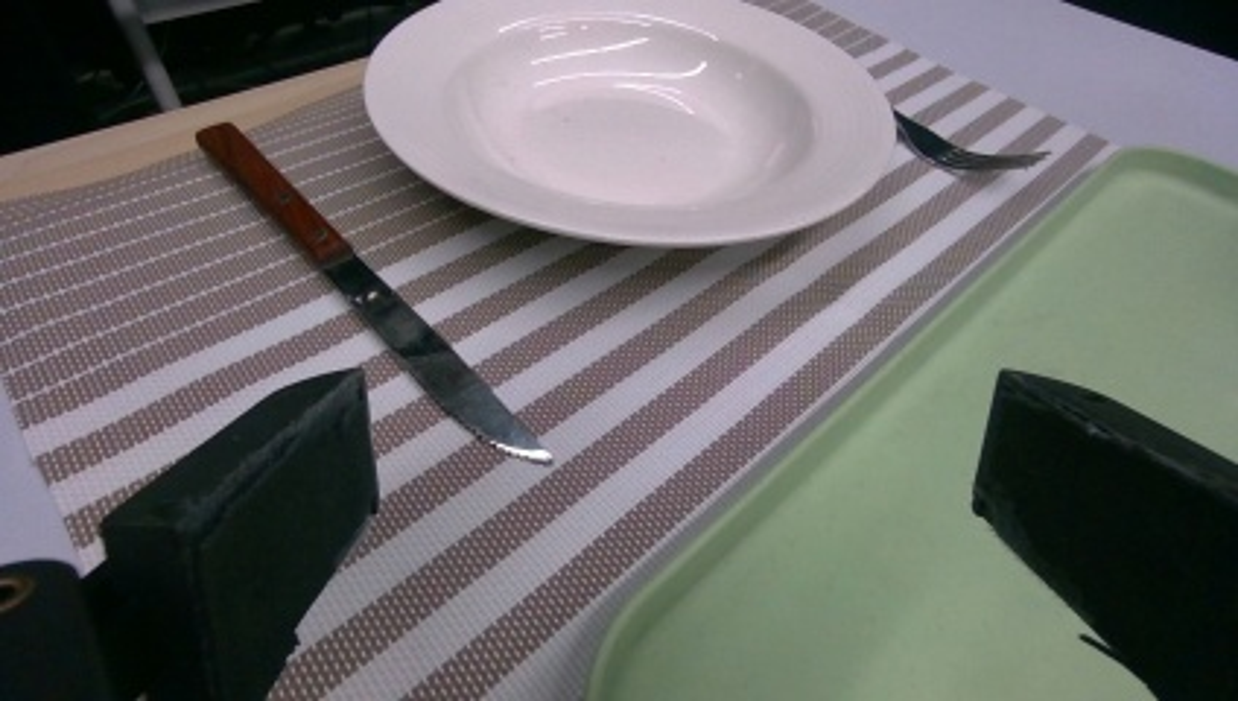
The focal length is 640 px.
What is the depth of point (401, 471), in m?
0.174
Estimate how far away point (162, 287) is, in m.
0.210
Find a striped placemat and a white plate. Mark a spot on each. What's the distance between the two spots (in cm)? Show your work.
Striped placemat: at (667, 357), depth ≈ 20.8 cm
White plate: at (646, 124), depth ≈ 28.6 cm
Gap in the image plane ≈ 10.5 cm
Depth gap = 28.6 - 20.8 = 7.8 cm
Straight-line distance = sqrt(gap in the image plane^2 + depth gap^2) = sqrt(10.5^2 + 7.8^2) = 13.1 cm
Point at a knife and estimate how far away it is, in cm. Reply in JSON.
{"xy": [439, 372], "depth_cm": 19.4}
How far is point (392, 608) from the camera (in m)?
0.151
